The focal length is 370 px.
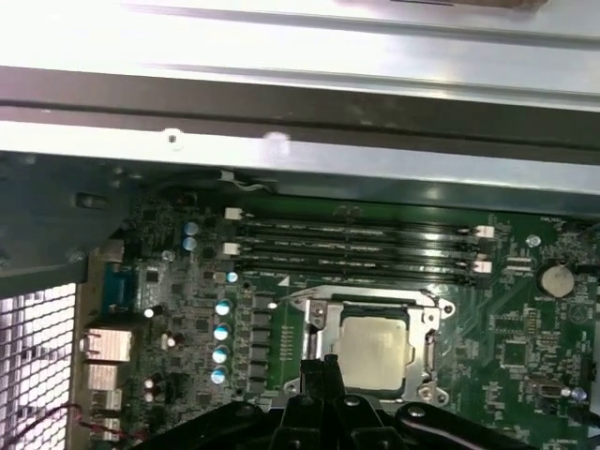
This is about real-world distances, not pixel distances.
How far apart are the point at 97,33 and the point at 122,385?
9.15 inches

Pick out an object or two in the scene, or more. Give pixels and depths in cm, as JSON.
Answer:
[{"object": "green board", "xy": [524, 356], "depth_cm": 23.2}, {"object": "silvery cover", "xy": [432, 318], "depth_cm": 22.6}, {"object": "cpu", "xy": [374, 343], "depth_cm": 22.2}]

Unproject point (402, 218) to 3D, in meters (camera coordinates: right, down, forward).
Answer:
(0.065, -0.006, 0.230)

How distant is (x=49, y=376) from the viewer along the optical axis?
0.573 ft

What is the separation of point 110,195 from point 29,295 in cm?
5.4

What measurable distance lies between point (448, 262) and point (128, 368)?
0.662 ft

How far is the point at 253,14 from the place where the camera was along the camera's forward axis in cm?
25.5

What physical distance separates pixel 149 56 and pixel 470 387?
305 millimetres

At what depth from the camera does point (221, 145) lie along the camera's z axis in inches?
3.23

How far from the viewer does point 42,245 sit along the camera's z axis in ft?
0.447

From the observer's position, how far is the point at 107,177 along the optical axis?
157 mm

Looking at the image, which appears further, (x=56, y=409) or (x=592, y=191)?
(x=56, y=409)

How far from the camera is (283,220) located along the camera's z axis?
0.229 metres

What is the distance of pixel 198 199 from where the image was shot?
230 mm

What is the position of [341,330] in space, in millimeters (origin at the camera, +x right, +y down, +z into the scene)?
(26, 61, 223)

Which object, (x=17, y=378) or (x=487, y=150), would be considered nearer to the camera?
(x=487, y=150)

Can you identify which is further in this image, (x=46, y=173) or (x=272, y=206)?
(x=272, y=206)

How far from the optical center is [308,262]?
22.9cm
